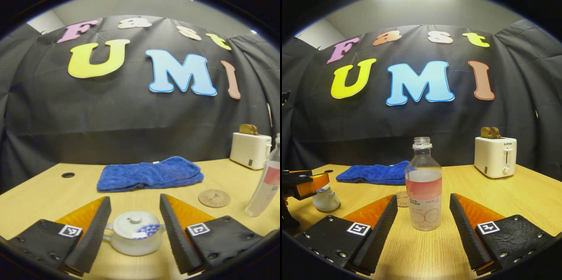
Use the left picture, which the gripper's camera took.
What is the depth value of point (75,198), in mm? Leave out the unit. 281
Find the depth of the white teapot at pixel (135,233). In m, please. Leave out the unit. 0.106
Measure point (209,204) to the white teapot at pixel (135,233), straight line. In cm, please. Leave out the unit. 22.8
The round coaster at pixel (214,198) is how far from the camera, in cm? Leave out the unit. 25.7
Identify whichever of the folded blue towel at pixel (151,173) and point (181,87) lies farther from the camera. point (181,87)
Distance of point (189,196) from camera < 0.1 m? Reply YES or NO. NO.
